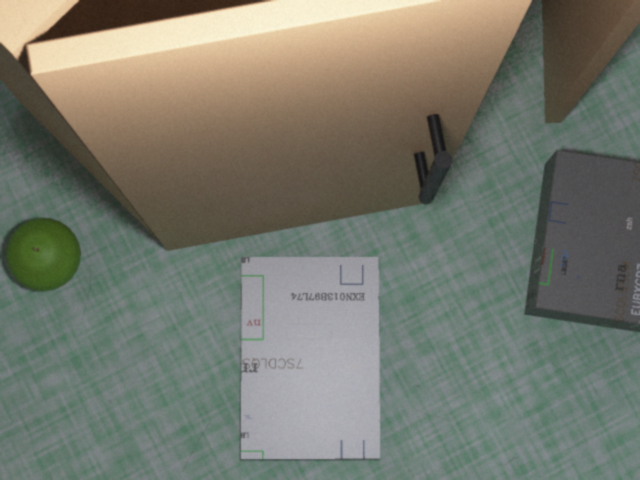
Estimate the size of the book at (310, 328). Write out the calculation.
Physical size ≈ 17.0 cm
Endpoints: (310, 257), (310, 458)
Size in the image = 458 - 257 = 201 px
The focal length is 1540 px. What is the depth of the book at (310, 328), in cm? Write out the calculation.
Distance from the camera = focal length × physical size / size in the image = 1540 × 17.0 / 201 = 130.2 cm
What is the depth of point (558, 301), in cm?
125.5
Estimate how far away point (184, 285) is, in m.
1.324
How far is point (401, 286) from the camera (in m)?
1.325
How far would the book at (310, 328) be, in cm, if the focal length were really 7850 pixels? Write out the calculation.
Distance from the camera = focal length × physical size / size in the image = 7850 × 17.0 / 201 = 663.9 cm
